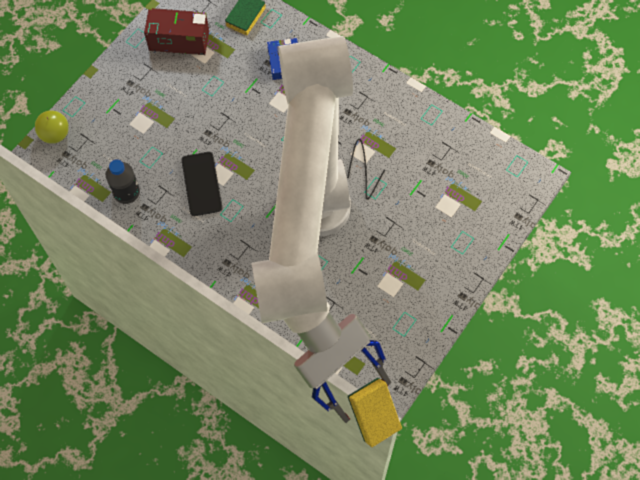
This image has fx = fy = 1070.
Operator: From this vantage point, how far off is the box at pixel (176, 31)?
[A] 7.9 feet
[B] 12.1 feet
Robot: [A]
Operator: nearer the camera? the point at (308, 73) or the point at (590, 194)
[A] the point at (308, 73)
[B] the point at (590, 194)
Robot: [A]
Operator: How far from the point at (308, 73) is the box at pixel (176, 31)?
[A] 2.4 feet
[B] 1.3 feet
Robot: [A]
